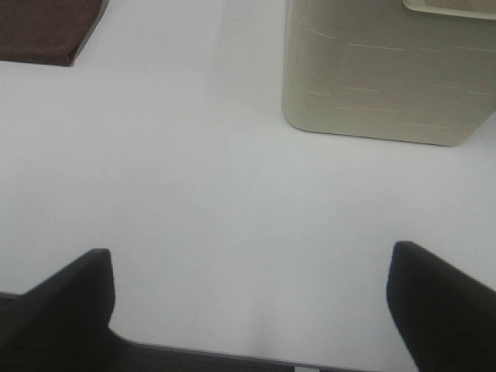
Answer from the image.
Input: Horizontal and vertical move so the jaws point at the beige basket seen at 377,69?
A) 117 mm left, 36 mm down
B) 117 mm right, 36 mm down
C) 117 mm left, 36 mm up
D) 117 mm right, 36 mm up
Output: D)
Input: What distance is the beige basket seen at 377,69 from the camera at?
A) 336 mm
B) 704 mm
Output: A)
